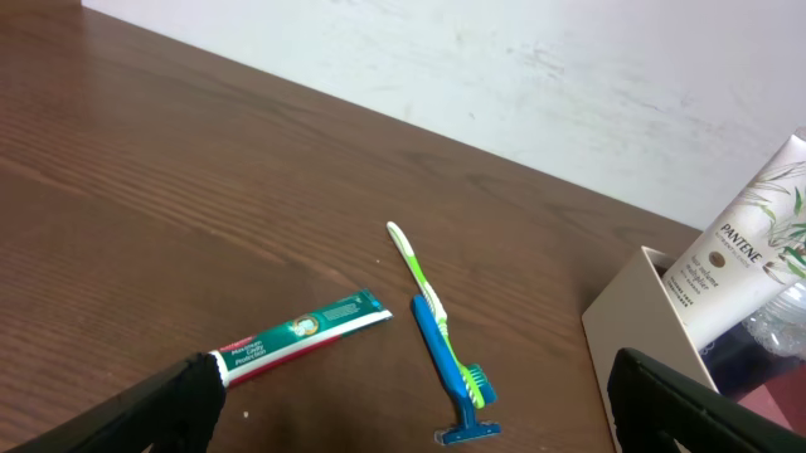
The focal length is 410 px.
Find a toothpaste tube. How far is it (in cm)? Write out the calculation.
Pixel: (270, 347)
Endpoints: (295, 320), (308, 351)
Span in pixels = √((308 − 295)² + (351 − 320)²) = 34 px
Real span ≈ 2.1 cm
Depth = focal length × real span ÷ span in pixels = 410 × 2.1 ÷ 34 = 25.3 cm
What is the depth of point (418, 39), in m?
0.535
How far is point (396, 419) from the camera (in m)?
0.251
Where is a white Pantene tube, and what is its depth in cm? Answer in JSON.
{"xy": [743, 262], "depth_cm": 24.9}
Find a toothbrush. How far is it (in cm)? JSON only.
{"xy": [476, 384], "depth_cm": 27.4}
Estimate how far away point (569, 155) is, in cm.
59.3
